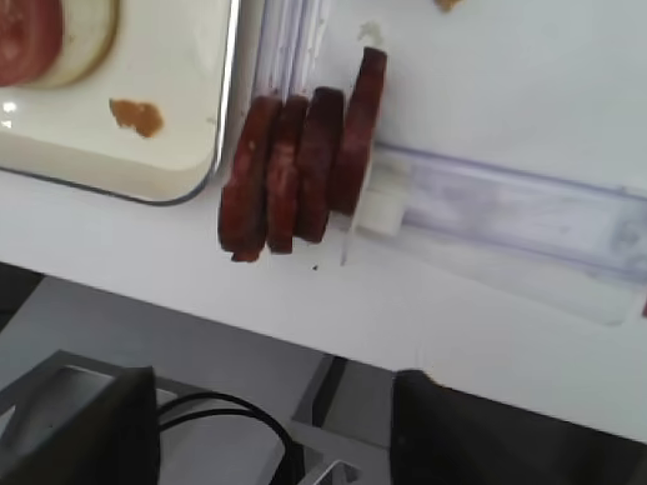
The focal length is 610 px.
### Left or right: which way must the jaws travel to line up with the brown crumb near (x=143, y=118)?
left

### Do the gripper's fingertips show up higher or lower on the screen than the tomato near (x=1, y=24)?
lower

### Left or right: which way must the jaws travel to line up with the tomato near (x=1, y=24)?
left

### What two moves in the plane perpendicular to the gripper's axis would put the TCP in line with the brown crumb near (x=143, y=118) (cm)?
left by 5.8, then up by 2.8

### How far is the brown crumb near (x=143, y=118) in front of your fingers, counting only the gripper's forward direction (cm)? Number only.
17.6

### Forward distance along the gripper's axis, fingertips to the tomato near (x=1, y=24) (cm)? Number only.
16.9

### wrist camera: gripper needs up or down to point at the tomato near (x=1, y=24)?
up

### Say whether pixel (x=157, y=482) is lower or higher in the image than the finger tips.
lower

